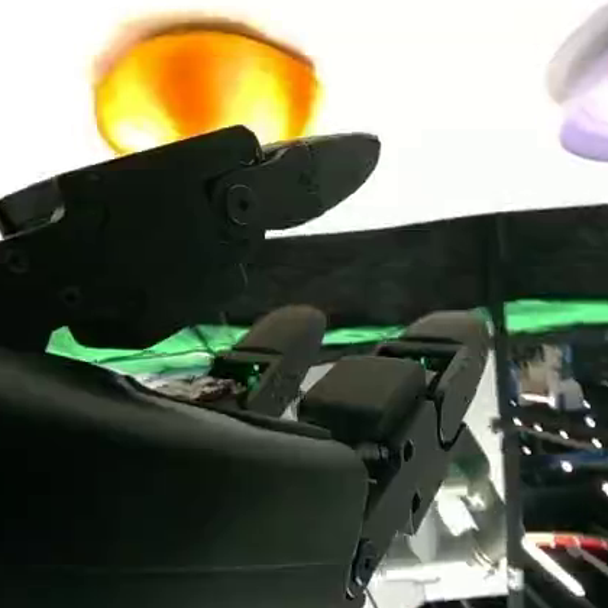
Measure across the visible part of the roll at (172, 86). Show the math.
Real size ~ 10.3 cm
Edge pixels: (91, 93), (316, 74)
Size in the image = sqrt((316 - 91)**2 + (93 - 74)**2) = 226 px
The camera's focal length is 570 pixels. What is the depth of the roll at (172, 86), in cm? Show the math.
Depth = focal length * real size / size in the image = 570 * 10.3 / 226 = 26.0 cm
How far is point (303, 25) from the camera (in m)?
0.228
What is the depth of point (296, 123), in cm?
27.9
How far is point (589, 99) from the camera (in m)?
0.305
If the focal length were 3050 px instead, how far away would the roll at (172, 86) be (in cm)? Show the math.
Depth = focal length * real size / size in the image = 3050 * 10.3 / 226 = 139.0 cm
